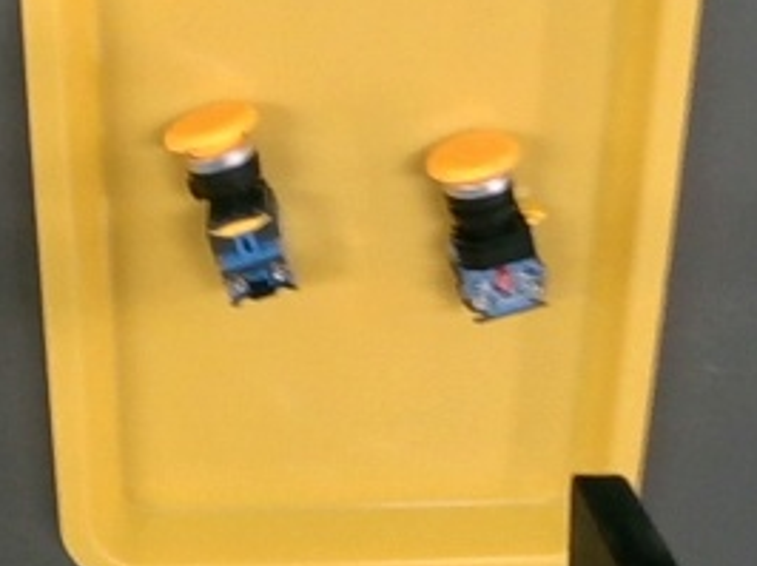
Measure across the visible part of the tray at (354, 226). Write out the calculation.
Physical size ≈ 26.9 cm
Edges: (38, 226), (673, 226)
Apparent size = 673 - 38 = 635 px
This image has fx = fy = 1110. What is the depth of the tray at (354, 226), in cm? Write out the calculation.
Distance from the camera = focal length · physical size / apparent size = 1110 · 26.9 / 635 = 47.0 cm
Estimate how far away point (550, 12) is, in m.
0.466
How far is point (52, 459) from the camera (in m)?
0.526
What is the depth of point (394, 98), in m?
0.475
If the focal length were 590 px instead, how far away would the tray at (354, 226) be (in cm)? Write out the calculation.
Distance from the camera = focal length · physical size / apparent size = 590 · 26.9 / 635 = 25.0 cm
